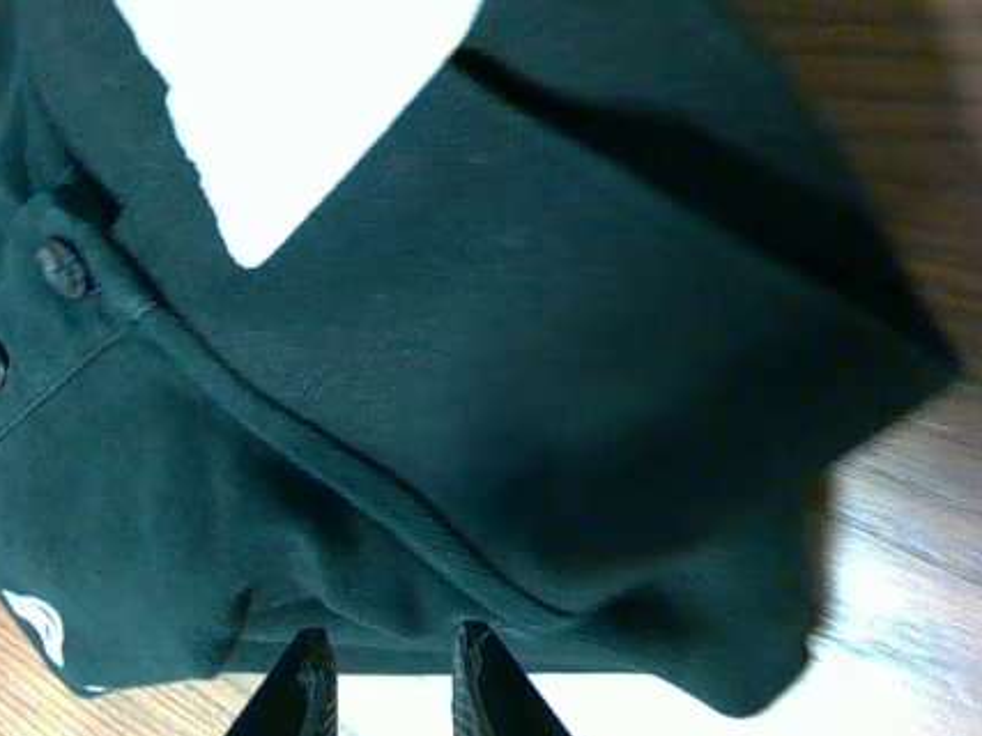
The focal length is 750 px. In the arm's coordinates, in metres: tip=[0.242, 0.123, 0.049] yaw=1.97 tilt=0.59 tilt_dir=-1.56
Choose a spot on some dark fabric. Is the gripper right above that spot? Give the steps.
Dark fabric: pixel (491, 417)
Spot straight below the gripper: (509, 573)
Gap right in the image: about -0.004 m
Gap up in the image: about 0.028 m
Image right, in the arm's axes = (cos(yaw), sin(yaw)) = (cos(1.97), sin(1.97)) = (-0.389, 0.921)
Image up, in the arm's axes = (-sin(yaw), cos(yaw)) = (-0.921, -0.389)
Move = gap right * image right + gap up * image up = -0.004 * (-0.389, 0.921) + 0.028 * (-0.921, -0.389) = (-0.024, -0.015) m
Goal = tip + move = (0.242, 0.123) + (-0.024, -0.015) = (0.218, 0.108) m
Distance to move = sqrt((-0.024)^2 + (-0.015)^2) = 0.028 m
Lined up (within 0.02 m)? 0.028 >= 0.02, so no
